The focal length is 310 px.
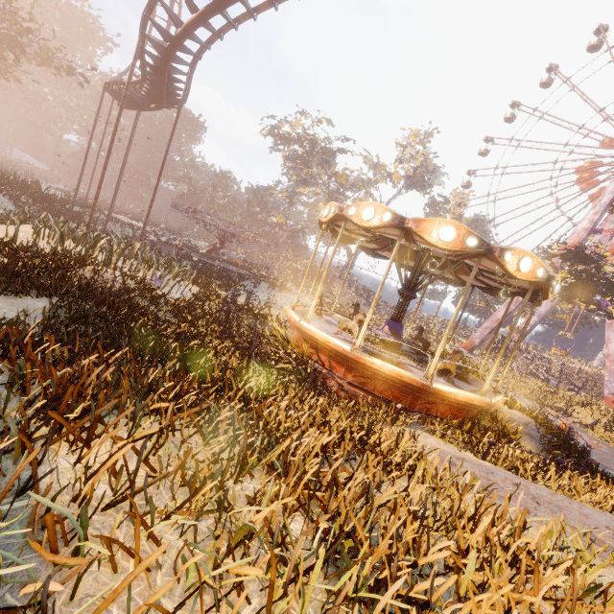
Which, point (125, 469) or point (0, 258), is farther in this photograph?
point (0, 258)

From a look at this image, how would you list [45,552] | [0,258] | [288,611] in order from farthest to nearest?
1. [0,258]
2. [288,611]
3. [45,552]

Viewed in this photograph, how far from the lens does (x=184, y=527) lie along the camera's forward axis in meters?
1.86

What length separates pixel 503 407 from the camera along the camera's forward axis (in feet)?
33.7

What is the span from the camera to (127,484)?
2.02 metres

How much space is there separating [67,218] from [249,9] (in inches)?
693

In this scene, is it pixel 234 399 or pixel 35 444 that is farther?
pixel 234 399

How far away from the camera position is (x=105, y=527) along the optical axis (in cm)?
168

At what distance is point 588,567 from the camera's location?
2.73m

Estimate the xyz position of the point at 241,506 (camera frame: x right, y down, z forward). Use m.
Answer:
(-0.47, 1.42, 2.19)

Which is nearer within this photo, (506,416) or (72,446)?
(72,446)

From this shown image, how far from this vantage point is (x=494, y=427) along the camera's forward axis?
339 inches

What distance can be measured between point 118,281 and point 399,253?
10246mm

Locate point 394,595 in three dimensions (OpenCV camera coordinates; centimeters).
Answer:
(51, 166, 177)

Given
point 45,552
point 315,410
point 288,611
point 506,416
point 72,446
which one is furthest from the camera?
point 506,416

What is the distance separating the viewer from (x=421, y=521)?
2295mm

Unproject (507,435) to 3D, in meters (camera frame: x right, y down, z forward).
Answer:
(5.66, 3.61, 8.65)

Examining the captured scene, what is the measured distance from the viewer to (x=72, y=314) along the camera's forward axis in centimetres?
556

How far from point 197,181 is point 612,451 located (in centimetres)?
8320

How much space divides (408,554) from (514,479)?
4.42 meters

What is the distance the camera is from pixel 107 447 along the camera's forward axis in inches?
90.3

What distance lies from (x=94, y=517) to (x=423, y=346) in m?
13.3

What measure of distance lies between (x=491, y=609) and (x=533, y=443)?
9.31 metres
